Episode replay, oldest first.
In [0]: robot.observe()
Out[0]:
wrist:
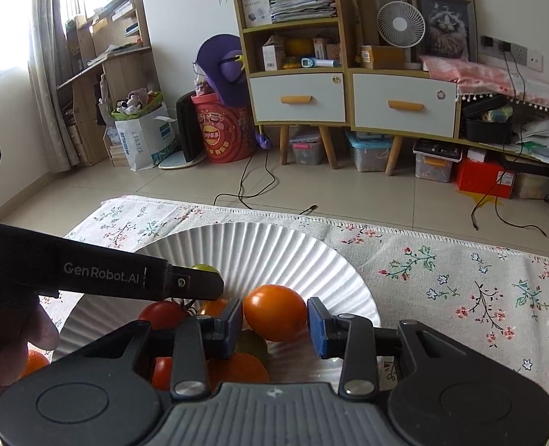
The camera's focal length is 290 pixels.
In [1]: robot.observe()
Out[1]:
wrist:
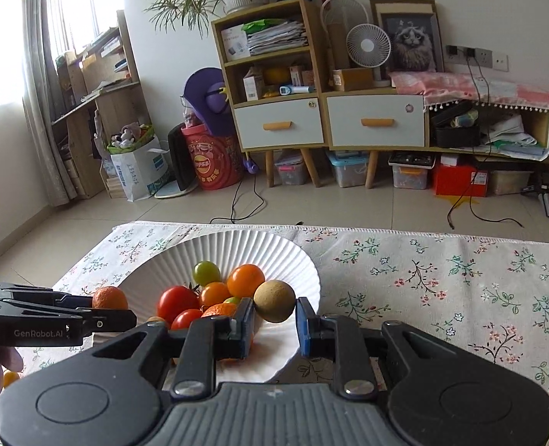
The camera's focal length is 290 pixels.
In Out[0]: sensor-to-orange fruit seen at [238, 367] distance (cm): 10.1
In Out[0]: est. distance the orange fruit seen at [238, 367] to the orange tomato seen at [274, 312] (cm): 3.5
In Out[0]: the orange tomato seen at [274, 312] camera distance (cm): 12.9
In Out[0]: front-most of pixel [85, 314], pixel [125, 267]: pixel [125, 267]
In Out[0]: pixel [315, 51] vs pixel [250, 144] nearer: pixel [315, 51]
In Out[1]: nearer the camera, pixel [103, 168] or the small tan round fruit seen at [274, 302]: small tan round fruit seen at [274, 302]
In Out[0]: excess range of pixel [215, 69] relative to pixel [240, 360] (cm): 95.3
